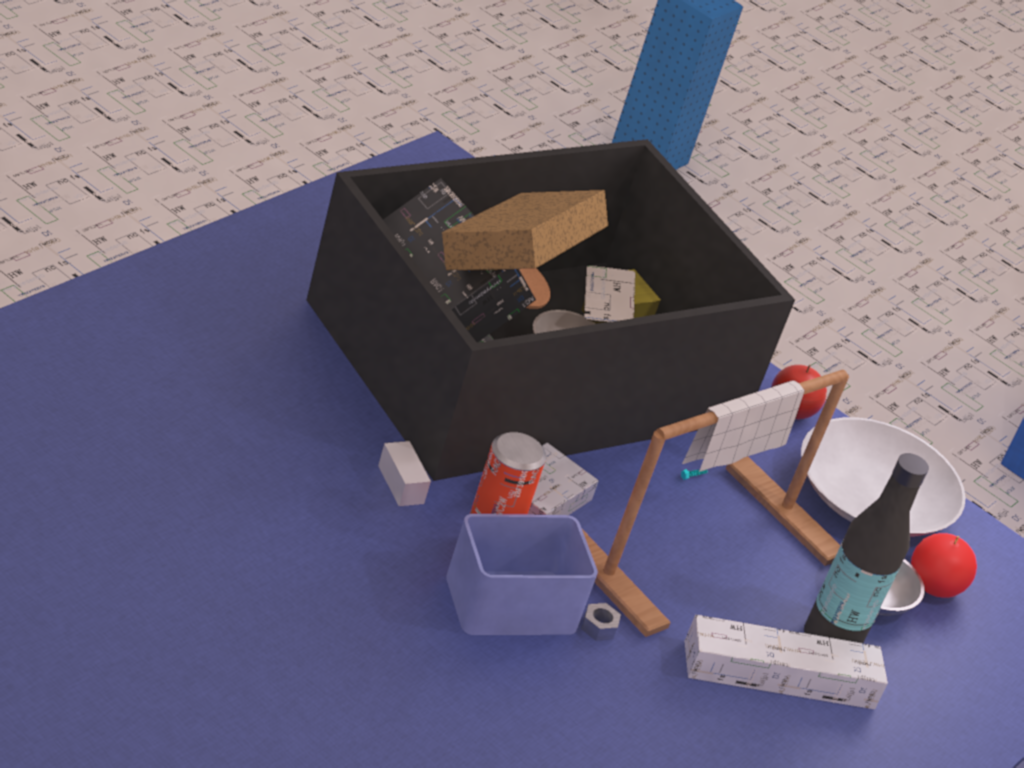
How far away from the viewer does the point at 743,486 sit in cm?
238.6

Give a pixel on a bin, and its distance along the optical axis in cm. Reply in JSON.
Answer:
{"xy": [520, 555], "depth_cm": 217.7}

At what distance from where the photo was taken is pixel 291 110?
3.90 m

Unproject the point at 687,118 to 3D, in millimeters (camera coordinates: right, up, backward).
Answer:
(309, 467, -3966)

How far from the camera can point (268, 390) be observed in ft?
7.60

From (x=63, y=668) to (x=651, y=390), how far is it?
0.71 m

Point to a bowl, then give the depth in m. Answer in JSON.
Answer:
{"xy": [869, 464], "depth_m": 2.462}

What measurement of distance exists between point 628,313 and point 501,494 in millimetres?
421

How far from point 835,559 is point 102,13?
7.385 ft

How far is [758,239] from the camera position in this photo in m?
3.95

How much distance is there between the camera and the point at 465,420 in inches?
87.86

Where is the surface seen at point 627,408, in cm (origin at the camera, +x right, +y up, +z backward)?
(12.0, -2.6, -235.3)

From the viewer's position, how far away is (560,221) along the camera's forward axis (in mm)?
2283

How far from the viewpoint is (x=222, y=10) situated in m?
4.10

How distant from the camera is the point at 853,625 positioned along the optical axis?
2184 mm

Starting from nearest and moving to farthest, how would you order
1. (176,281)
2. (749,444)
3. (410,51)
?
(749,444), (176,281), (410,51)

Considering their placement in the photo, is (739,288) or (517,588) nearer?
(517,588)

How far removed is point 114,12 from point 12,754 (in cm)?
236.5

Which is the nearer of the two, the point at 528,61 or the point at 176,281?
the point at 176,281
